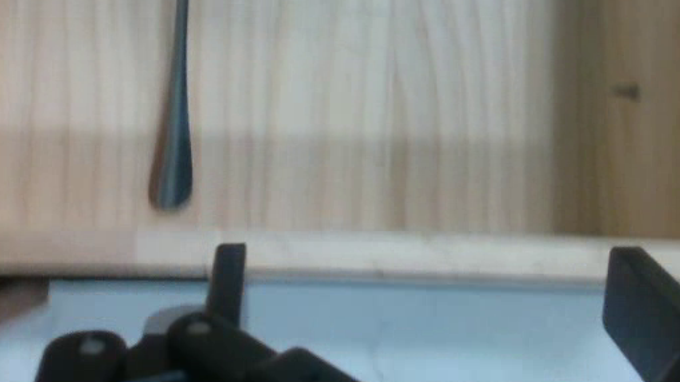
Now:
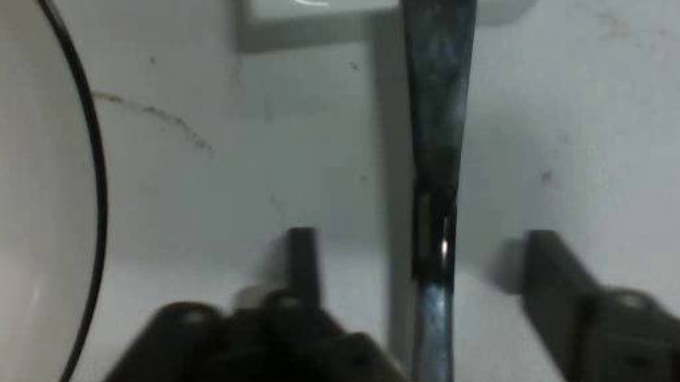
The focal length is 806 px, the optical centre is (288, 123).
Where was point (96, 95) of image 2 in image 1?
out of view
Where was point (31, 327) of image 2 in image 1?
out of view
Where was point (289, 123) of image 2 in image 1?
out of view
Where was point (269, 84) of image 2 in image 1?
out of view
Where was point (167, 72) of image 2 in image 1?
out of view
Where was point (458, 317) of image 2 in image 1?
out of view
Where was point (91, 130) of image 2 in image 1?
out of view
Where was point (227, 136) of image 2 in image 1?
out of view
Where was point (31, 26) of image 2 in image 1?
out of view
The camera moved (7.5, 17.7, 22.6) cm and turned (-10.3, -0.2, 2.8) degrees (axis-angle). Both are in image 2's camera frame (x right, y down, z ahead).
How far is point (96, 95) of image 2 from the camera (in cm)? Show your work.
Match in image 1: out of view, so can't triangulate
Estimated depth ≈ 19.7 cm
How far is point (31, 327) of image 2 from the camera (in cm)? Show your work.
Match in image 1: out of view, so can't triangulate
Estimated depth ≈ 19.4 cm
